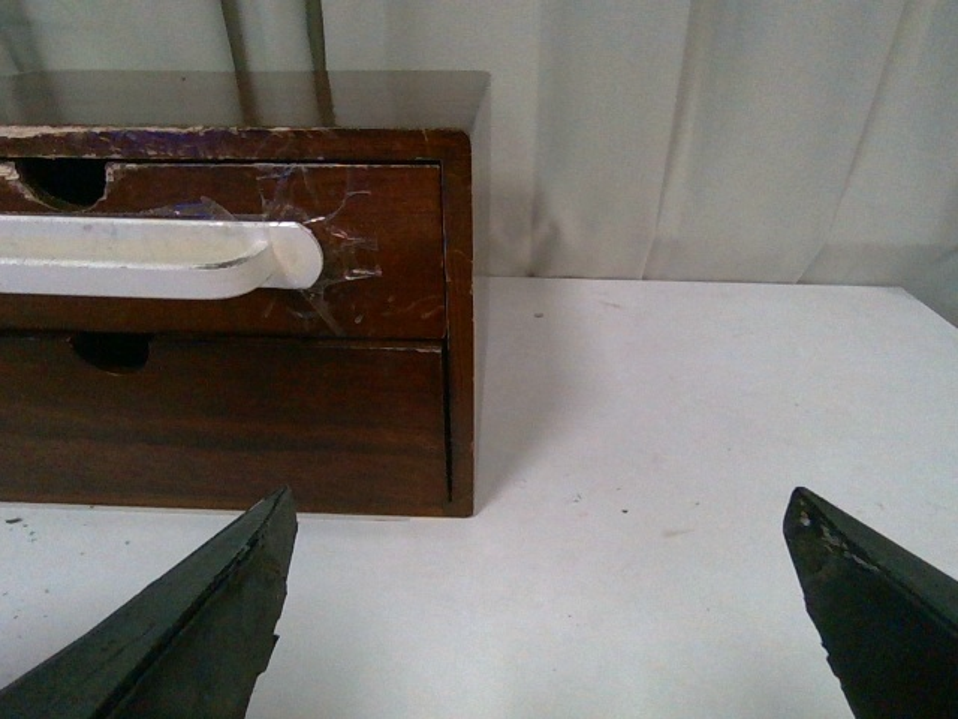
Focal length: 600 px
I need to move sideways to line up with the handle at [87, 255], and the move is 0.174 meters to the left.
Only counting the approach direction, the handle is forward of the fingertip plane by 0.163 meters.
